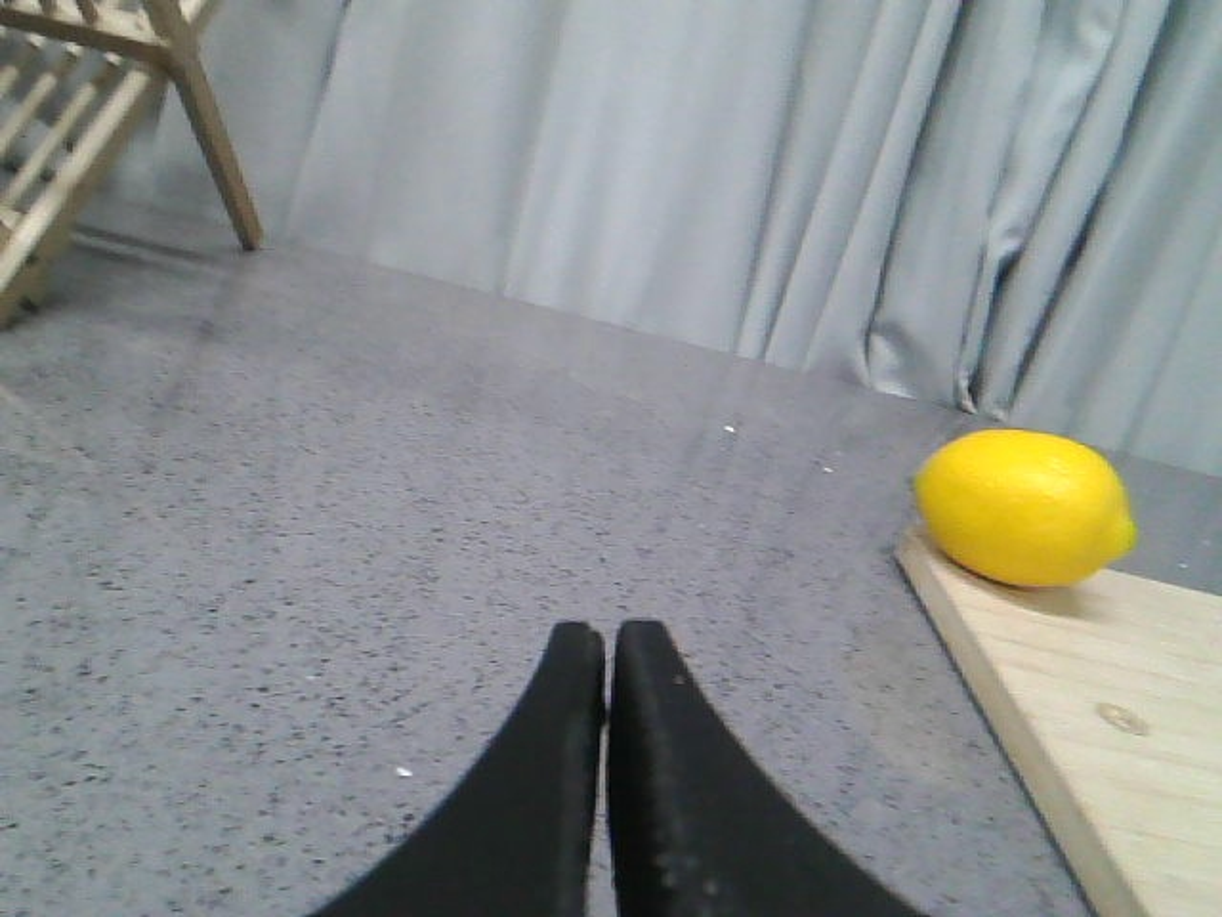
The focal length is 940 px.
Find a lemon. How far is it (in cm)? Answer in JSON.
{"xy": [1026, 505], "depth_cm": 38.0}
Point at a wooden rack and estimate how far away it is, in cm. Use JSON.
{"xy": [86, 115], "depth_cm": 50.7}
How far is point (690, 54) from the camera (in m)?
0.706
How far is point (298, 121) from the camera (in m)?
0.728
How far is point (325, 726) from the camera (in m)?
0.256
